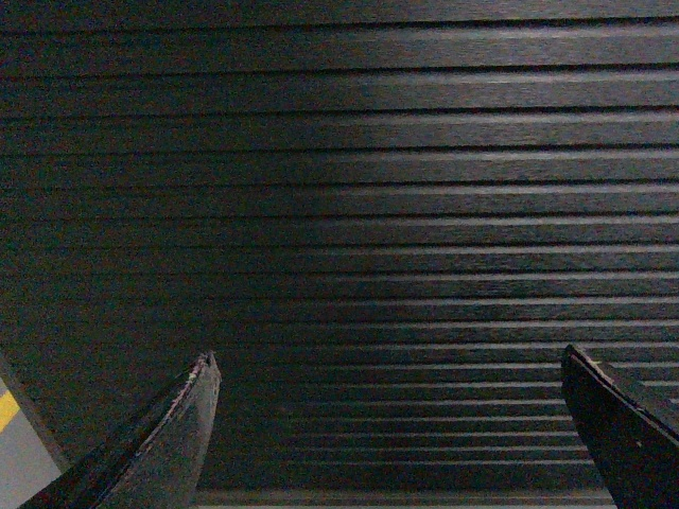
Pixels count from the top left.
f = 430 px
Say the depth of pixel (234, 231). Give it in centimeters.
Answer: Looks like 29 centimeters.
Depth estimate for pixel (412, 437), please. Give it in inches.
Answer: Estimated at 16 inches.
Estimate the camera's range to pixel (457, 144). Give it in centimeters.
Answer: I'd estimate 26 centimeters.
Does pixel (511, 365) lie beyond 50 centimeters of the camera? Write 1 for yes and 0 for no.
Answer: 0
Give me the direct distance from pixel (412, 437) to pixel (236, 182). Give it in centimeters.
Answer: approx 29 centimeters
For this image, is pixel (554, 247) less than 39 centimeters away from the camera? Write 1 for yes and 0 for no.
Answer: 1
